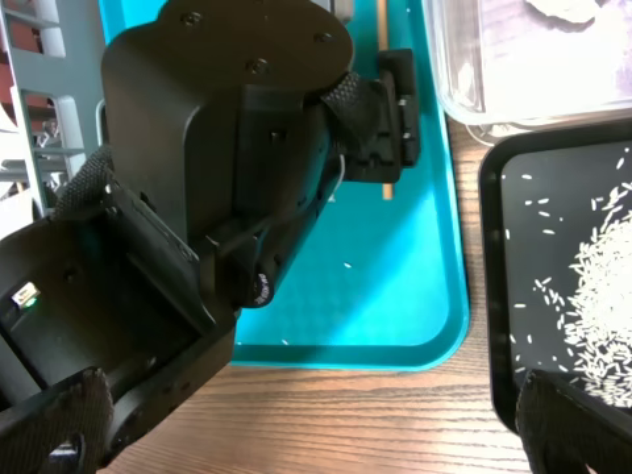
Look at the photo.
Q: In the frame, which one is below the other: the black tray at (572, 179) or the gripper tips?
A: the gripper tips
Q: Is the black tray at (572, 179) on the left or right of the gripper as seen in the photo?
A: right
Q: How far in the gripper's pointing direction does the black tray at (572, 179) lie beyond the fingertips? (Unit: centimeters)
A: 18.4 cm
